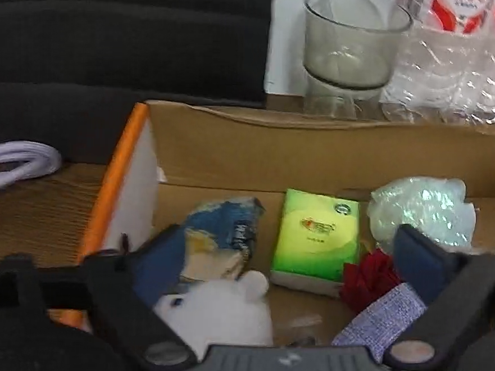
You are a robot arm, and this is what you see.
**Question:** If every pixel's x is replaced by image width minus x, does the blue snack packet at pixel (219, 235) then sit to the right or left of the green tissue pack?
A. right
B. left
**Answer:** A

**Question:** If a wiper moved rightward across the whole photo, which would it pass later, the red flower at pixel (368, 278) or the white soft toy?
A. the red flower
B. the white soft toy
**Answer:** A

**Question:** If a scanner swept across the photo starting from its right edge, which would it reach first, the white soft toy or the green tissue pack?
A. the green tissue pack
B. the white soft toy
**Answer:** A

**Question:** If the red flower at pixel (368, 278) were nudged toward the picture's centre line, which way would it travel, right or left?
A. right
B. left
**Answer:** B

